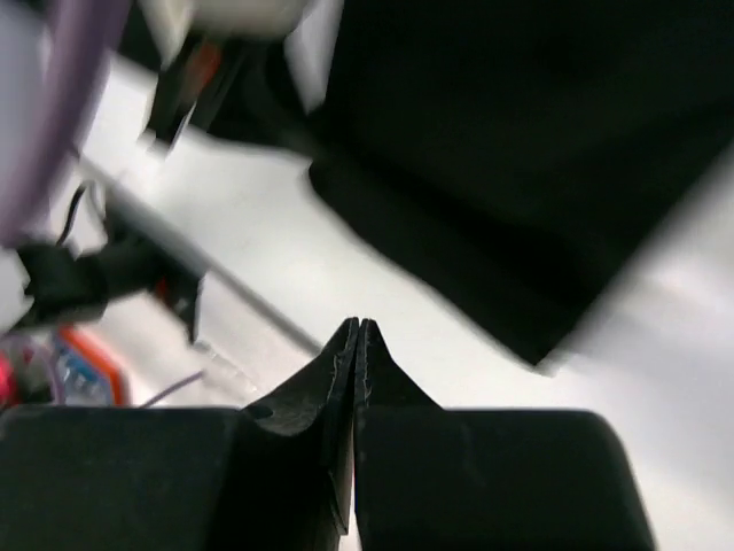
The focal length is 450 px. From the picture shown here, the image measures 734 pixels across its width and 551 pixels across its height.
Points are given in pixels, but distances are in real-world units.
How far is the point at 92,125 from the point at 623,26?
55.0cm

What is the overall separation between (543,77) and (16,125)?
701 millimetres

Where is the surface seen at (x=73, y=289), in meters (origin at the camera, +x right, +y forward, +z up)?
(-0.294, 0.434, -0.016)

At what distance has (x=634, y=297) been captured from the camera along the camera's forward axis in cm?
21.9

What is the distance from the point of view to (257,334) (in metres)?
0.427

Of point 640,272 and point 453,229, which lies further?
point 453,229

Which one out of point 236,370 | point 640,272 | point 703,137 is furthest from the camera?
point 236,370

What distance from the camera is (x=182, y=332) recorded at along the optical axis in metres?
0.519

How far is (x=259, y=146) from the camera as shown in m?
0.265

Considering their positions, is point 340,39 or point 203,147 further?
point 203,147

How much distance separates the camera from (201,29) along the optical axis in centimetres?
18.2

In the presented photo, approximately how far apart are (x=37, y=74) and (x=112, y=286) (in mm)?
346

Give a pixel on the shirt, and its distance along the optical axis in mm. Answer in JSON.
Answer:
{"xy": [539, 150], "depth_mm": 223}

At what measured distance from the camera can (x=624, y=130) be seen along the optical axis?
0.198 meters

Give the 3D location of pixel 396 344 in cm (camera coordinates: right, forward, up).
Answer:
(1.4, 32.6, -5.2)

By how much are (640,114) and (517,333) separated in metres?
0.128

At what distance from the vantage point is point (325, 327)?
0.368 m

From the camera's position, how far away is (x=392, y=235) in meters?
0.295
